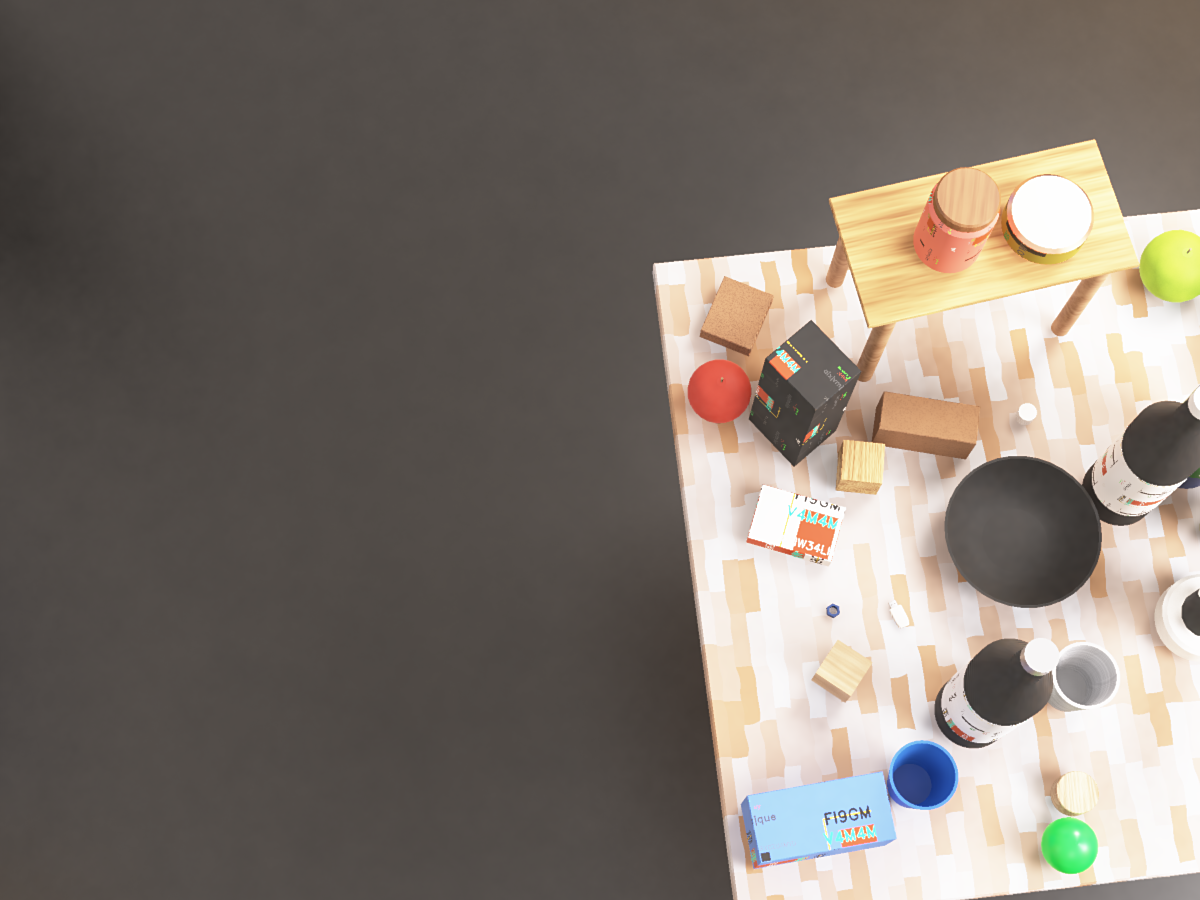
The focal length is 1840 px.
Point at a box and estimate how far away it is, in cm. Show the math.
Position in the image: (796, 525)
Endpoints: (754, 513), (837, 537)
Apparent size = √((837 − 754)² + (537 − 513)²) = 86 px
Actual size ≈ 9.0 cm
Distance from the camera = focal length × actual size / apparent size = 1840 × 9.0 / 86 = 192.6 cm
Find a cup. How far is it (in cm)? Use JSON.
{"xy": [922, 776], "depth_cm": 184.7}
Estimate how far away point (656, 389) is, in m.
2.636
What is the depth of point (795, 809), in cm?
176.5
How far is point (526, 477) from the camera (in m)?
2.596
